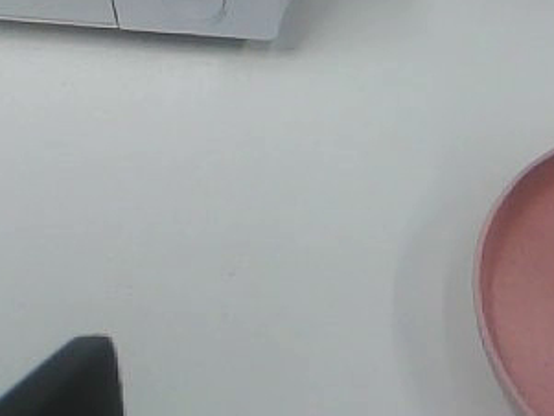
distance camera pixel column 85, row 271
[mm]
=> 447 millimeters
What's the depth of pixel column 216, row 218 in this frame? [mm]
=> 464 millimeters
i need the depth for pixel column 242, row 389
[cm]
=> 40.2 centimeters
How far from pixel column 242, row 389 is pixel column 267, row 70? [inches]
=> 8.0 inches
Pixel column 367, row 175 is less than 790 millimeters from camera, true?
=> Yes
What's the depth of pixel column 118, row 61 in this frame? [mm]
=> 543 millimeters
